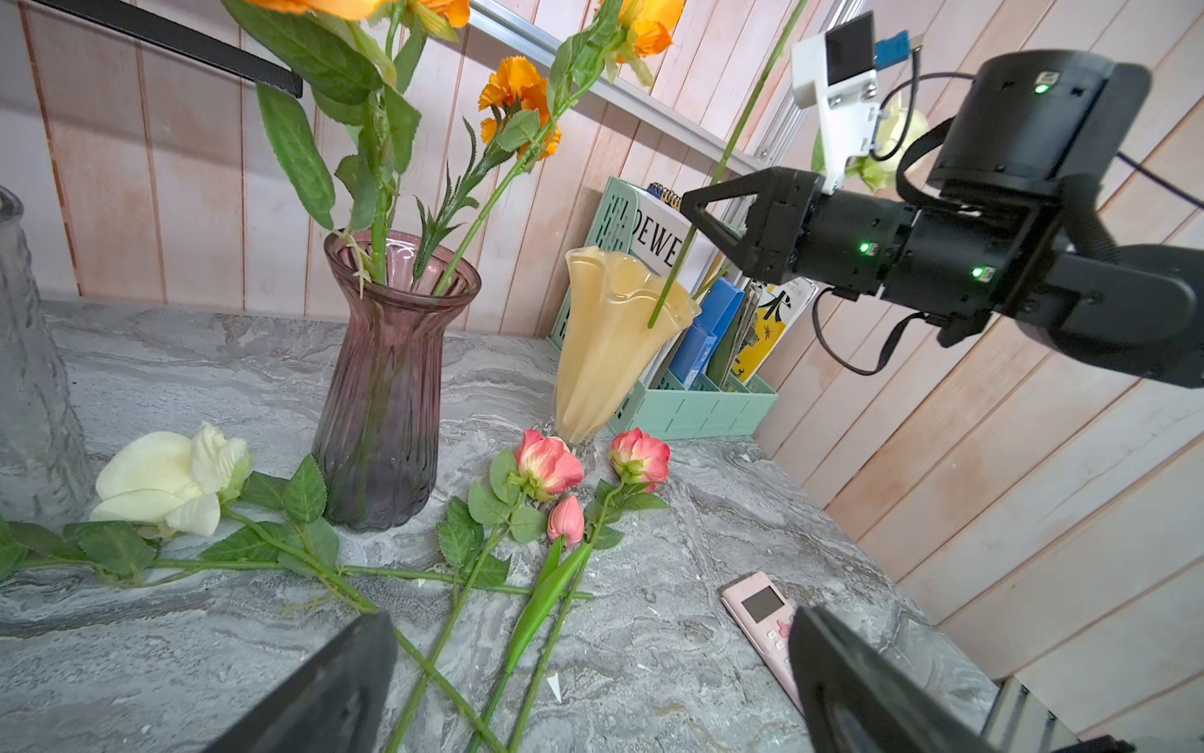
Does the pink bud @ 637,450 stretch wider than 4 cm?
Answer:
Yes.
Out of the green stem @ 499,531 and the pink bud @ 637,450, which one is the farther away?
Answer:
The pink bud is the farther one.
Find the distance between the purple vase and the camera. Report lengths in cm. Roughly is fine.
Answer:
About 31 cm.
